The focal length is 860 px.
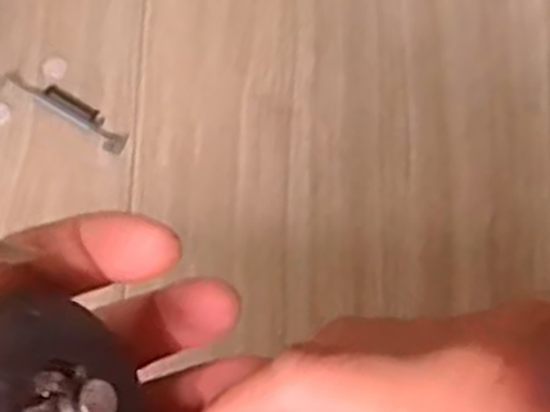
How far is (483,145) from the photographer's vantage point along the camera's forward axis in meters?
0.784

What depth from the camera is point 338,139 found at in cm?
80.2

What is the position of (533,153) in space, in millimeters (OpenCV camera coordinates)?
(238, -47, 774)

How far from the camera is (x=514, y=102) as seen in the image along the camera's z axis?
0.795 meters

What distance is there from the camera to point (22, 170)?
2.667ft

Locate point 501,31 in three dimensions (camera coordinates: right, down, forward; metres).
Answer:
(0.218, -0.163, 0.822)

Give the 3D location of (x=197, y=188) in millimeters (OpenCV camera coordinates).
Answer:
(-66, -14, 791)

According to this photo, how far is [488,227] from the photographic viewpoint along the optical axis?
2.482ft

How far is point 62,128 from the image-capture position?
2.696 feet

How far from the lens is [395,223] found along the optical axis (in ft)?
2.556

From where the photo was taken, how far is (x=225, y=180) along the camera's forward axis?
0.792 m

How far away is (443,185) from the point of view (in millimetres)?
780
